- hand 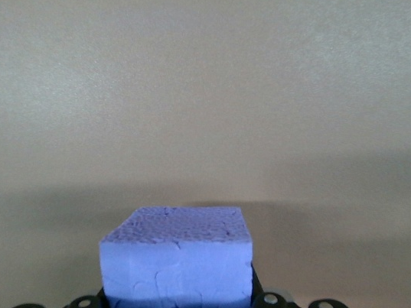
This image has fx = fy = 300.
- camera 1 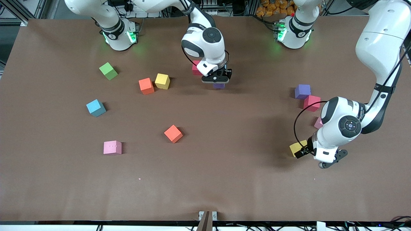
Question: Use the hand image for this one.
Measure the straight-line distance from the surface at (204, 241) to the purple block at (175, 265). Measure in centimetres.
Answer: Approximately 1.4 cm.

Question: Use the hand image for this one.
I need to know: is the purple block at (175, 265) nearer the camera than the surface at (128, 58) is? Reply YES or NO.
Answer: YES

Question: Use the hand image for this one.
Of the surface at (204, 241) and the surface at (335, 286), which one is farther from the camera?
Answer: The surface at (335, 286) lies farther out.

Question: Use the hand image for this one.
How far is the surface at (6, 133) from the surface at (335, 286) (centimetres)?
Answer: Best guess: 26.9 cm.

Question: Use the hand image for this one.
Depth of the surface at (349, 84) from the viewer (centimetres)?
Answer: Depth: 19.5 cm.

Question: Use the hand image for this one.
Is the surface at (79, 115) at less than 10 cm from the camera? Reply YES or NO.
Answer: NO

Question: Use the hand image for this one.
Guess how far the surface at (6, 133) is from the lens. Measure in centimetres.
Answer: Estimated at 22.4 cm.

